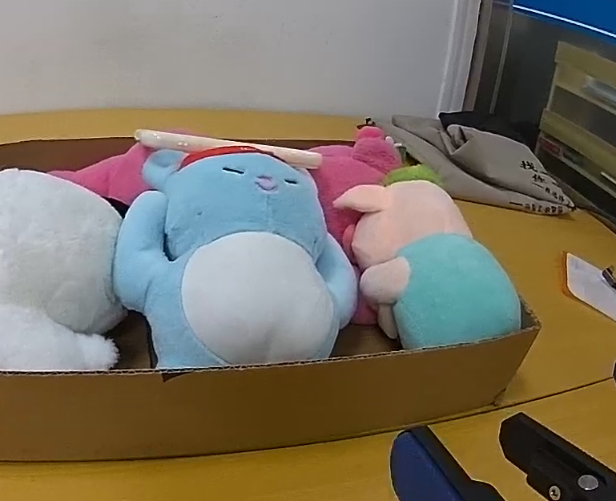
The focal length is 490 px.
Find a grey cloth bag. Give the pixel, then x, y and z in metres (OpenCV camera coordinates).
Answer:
(485, 165), at (0.306, -0.143, 0.795)

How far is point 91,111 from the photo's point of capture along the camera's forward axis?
85.3cm

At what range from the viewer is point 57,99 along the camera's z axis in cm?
82.1

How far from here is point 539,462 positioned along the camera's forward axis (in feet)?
0.371

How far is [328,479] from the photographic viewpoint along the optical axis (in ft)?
0.968

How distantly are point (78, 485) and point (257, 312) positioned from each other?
153mm

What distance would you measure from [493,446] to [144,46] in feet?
2.788

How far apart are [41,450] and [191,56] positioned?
81.1cm

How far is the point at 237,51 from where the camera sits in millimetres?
914

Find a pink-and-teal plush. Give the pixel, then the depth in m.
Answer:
[436, 277], 0.374 m

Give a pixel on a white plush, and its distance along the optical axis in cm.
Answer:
(12, 269), 26.6 cm

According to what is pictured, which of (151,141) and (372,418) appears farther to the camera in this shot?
(151,141)

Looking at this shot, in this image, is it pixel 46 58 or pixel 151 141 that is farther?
pixel 46 58

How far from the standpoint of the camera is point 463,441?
1.129 ft

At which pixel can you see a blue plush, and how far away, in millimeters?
[236, 261], 301 millimeters

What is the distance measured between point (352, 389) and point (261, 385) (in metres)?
0.061

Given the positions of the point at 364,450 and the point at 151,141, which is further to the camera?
the point at 151,141

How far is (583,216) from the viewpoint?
0.853 m

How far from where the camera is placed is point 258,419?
0.281m

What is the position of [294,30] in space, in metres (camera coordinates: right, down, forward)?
(-0.009, -0.442, 0.932)

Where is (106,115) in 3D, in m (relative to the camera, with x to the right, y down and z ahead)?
(-0.364, -0.260, 0.845)
